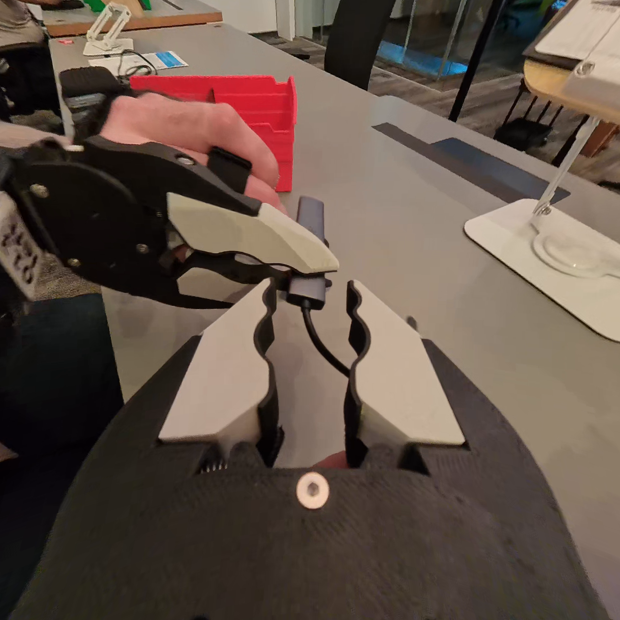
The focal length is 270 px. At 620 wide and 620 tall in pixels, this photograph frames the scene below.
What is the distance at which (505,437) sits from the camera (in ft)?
0.206

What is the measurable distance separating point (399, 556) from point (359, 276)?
30.2 cm

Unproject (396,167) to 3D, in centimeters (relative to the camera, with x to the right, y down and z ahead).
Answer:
(16.2, -26.5, 48.7)

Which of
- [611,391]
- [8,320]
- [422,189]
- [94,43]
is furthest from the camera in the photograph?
[94,43]

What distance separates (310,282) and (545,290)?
322 mm

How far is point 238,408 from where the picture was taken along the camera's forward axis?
0.069 m

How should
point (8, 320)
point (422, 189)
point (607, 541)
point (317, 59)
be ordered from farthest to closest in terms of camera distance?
point (317, 59) > point (422, 189) > point (607, 541) > point (8, 320)

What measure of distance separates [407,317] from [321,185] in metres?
0.284

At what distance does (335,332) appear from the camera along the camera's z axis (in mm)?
283

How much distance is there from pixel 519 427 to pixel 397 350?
223 millimetres

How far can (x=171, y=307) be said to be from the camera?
0.300m

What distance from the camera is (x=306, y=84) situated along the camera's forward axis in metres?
0.770

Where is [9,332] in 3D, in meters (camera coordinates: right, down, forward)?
(-0.113, 0.008, 0.101)

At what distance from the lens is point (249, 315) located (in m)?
0.104

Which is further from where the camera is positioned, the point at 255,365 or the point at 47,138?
the point at 47,138

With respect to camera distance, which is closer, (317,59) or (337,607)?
(337,607)

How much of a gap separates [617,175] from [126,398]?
2.912 m

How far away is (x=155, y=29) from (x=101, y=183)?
5.783 feet

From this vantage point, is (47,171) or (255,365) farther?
(47,171)

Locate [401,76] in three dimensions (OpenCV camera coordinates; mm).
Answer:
(1065, -2703, 3043)

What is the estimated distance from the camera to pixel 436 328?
0.285 meters

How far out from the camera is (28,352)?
289mm

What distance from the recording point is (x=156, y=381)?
3.00 inches
